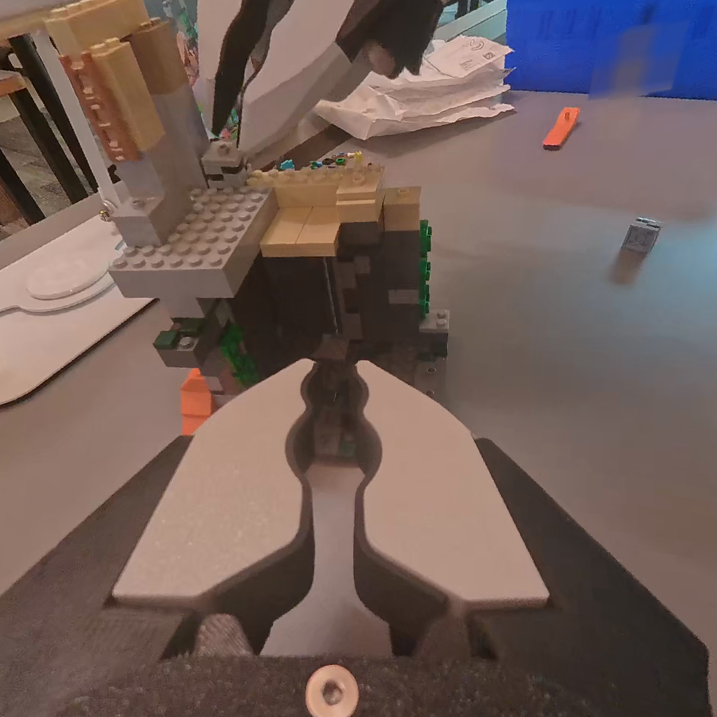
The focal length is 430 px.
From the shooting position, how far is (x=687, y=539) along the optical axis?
0.167 meters

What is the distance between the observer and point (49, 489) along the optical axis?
0.206 m

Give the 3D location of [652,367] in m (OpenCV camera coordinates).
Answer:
(0.150, 0.007, 0.231)

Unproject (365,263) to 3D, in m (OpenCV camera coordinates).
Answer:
(0.002, -0.042, 0.204)

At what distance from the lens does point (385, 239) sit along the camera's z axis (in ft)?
0.667

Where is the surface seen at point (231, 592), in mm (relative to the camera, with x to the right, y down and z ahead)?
(-19, 35, 60)

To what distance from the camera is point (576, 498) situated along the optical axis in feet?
0.597

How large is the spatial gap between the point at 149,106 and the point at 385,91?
402mm

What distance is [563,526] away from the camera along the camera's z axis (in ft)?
0.244

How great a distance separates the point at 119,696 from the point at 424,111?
548 mm

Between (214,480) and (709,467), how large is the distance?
20.8 cm

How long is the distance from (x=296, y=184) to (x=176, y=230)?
0.056m

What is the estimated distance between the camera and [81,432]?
232 millimetres

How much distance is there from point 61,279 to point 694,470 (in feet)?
1.358

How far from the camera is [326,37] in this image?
165 mm

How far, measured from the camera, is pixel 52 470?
0.704ft

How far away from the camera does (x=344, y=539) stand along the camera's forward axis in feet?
0.581

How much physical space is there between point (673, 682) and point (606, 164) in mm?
434
